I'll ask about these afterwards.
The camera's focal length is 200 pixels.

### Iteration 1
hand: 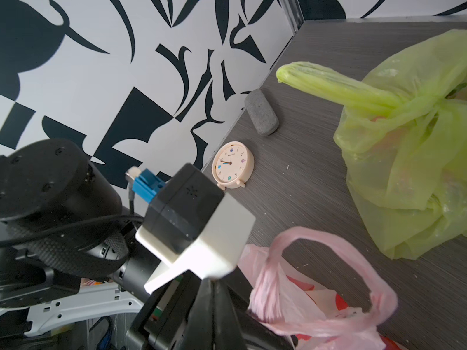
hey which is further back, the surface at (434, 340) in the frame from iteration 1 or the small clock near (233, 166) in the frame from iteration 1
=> small clock near (233, 166) in the frame from iteration 1
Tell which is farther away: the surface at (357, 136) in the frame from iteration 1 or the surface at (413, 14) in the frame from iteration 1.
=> surface at (413, 14) in the frame from iteration 1

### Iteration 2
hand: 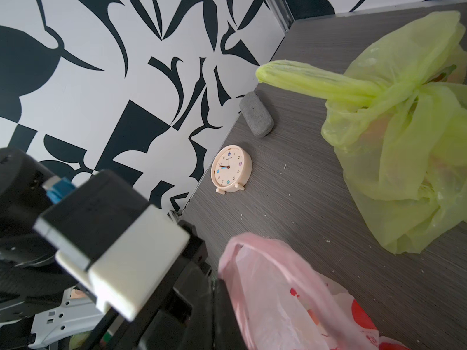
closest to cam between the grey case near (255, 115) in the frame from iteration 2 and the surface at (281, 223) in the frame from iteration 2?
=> surface at (281, 223) in the frame from iteration 2
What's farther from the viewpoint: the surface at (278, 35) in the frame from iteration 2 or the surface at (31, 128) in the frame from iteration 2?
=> surface at (278, 35) in the frame from iteration 2
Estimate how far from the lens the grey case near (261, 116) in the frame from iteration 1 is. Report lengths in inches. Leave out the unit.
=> 21.5
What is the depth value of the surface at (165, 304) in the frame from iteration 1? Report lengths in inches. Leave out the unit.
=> 4.9
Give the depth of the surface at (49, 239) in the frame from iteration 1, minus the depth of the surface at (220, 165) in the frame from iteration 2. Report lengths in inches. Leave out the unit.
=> -18.3
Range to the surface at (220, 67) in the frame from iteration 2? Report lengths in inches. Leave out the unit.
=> 24.3
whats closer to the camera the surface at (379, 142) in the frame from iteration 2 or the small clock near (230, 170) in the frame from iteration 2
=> surface at (379, 142) in the frame from iteration 2
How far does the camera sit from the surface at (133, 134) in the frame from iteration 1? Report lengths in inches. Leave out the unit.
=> 21.3
